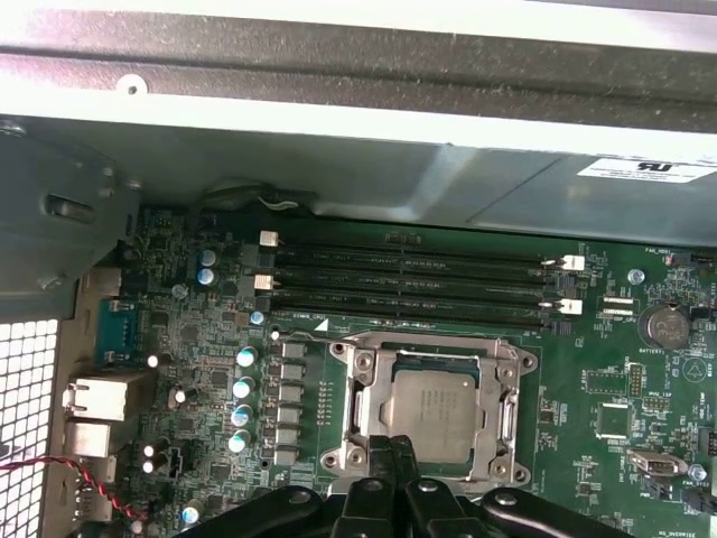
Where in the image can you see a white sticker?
[650,167]

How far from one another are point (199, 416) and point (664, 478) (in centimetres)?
22.8

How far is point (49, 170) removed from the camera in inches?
5.17

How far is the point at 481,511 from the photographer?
4.11 inches

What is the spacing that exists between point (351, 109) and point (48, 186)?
110mm

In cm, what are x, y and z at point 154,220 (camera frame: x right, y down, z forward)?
(-10.3, -2.8, 22.3)

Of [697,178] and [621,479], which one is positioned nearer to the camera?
[697,178]

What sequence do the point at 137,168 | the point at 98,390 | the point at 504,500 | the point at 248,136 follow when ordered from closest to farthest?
the point at 504,500
the point at 248,136
the point at 137,168
the point at 98,390

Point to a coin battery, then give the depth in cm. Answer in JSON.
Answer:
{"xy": [663, 325], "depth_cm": 21.5}

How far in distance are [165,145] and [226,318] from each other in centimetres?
10.4

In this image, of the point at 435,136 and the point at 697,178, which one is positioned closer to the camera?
the point at 435,136

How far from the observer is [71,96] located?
7.4 centimetres

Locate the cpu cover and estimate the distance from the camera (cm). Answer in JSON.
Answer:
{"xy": [361, 402], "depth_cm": 21.3}

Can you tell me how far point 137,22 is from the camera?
0.072 m

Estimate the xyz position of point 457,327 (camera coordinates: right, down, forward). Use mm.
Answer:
(50, 26, 219)

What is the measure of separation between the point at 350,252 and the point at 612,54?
0.158 m

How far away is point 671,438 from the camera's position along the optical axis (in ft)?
0.718

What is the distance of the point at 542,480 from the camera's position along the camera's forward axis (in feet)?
0.714

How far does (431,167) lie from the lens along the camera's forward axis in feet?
0.468

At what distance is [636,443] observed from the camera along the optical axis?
21.9 centimetres
